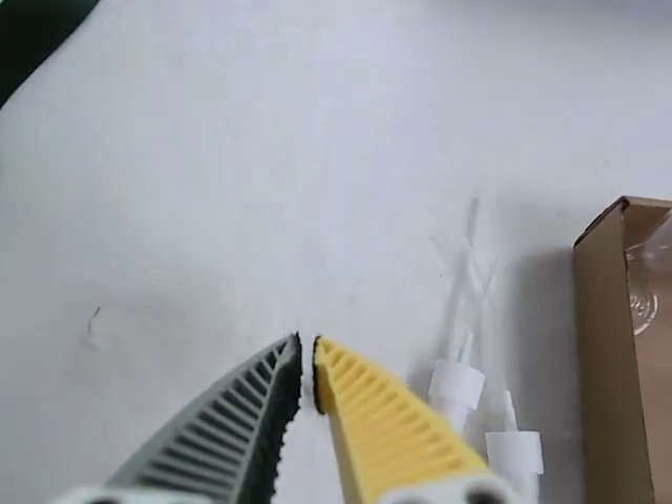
Input: Need depth of point 158,63 from the camera. (Unit: cm) A rough figure will do.
Output: 30
Input: How far is point 506,223 from me, looking through this camera, in cm? A rough figure will do.
Output: 26
Input: What distance separates point 370,461 from the camera, in cm? A rough figure will do.
Output: 8
Input: Please tell me the depth of point 67,164 as seen from the camera. (Unit: cm) A rough figure will do.
Output: 27
Input: Is it more than 10 centimetres from the camera to point 559,89? Return a boolean.
Output: true
Input: Tell me how far into the scene point 419,140 sits, measured from the camera. (Unit: cm) A rough figure will do.
Output: 28
